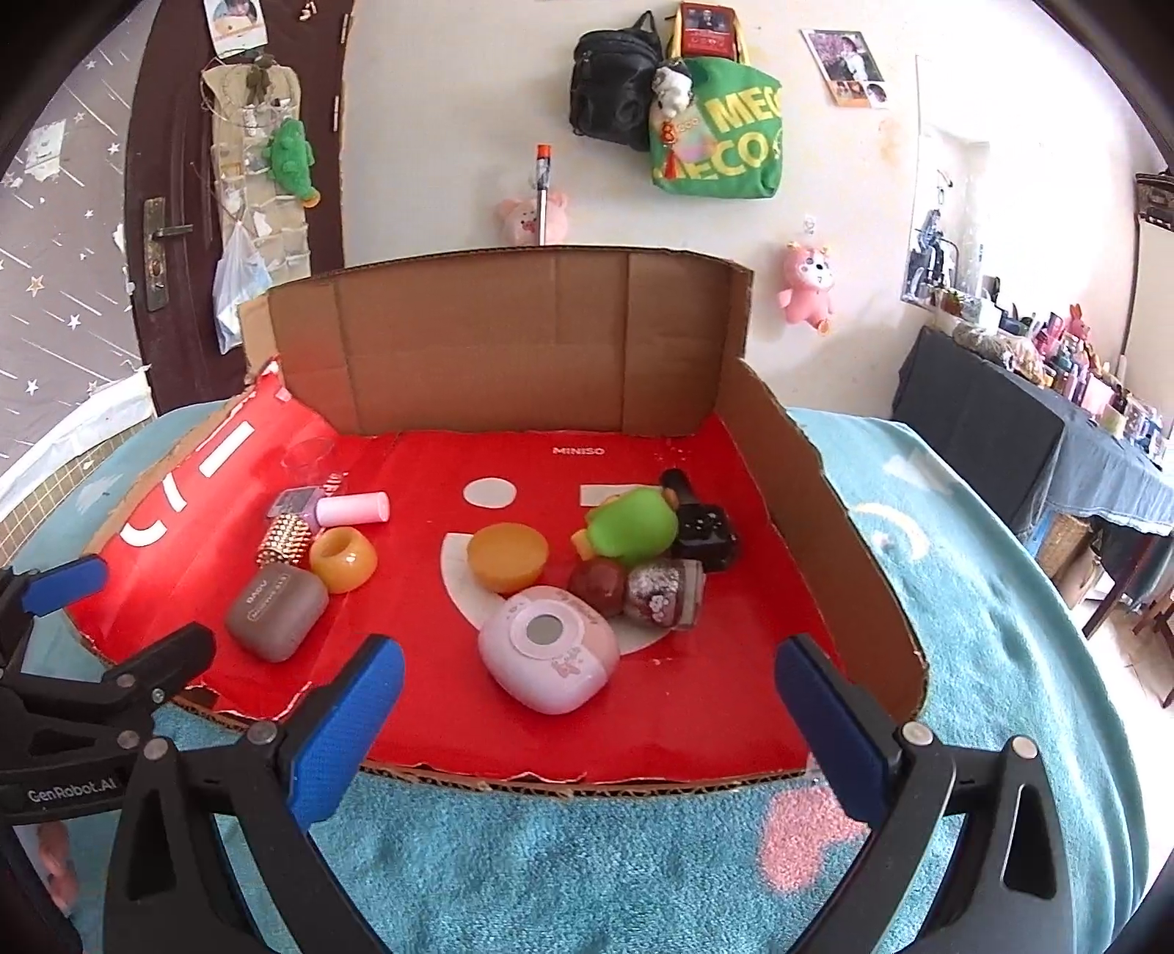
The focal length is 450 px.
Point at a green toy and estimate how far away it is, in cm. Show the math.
Position in the image: (629, 528)
Endpoints: (578, 553), (673, 509)
Apparent size = sqrt((673 - 578)^2 + (553 - 509)^2) = 105 px
Physical size: about 4.7 cm
Distance = focal length * physical size / apparent size = 450 * 4.7 / 105 = 20.1 cm
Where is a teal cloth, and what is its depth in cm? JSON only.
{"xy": [446, 869], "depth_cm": 10.7}
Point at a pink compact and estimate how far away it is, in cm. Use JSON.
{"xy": [548, 647], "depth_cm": 15.4}
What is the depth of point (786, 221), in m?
0.950
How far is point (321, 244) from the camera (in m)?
1.011
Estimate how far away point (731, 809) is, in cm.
12.7
